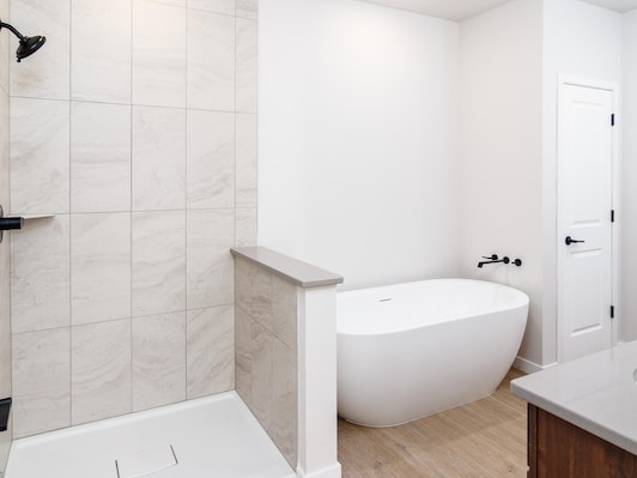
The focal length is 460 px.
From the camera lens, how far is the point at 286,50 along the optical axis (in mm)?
3027

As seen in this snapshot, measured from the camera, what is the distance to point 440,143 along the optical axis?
147 inches

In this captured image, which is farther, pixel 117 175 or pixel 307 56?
pixel 307 56

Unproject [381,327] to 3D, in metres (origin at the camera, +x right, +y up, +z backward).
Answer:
(0.43, -0.61, -3.21)

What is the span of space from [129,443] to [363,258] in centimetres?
189

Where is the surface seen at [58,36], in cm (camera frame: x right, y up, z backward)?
(-134, 104, -237)

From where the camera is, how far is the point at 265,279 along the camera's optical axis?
242 centimetres

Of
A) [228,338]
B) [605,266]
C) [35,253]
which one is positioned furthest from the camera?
[605,266]

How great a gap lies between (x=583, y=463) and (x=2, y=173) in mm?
2409

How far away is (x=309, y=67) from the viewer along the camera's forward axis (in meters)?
3.12

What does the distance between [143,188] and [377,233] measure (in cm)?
169

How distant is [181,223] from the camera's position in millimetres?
2729

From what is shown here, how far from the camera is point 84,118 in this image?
2.46 meters

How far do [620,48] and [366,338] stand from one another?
10.2ft

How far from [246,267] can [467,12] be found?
2.59 meters

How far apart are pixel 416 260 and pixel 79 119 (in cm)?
251

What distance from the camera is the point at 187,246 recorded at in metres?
2.75

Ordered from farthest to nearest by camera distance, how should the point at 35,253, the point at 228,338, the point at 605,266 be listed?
the point at 605,266
the point at 228,338
the point at 35,253

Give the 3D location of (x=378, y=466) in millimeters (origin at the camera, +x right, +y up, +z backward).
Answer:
(292, -1102, -2263)

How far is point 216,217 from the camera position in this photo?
2.82 meters

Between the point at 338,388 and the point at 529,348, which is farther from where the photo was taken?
the point at 529,348

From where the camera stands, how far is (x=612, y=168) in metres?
3.57
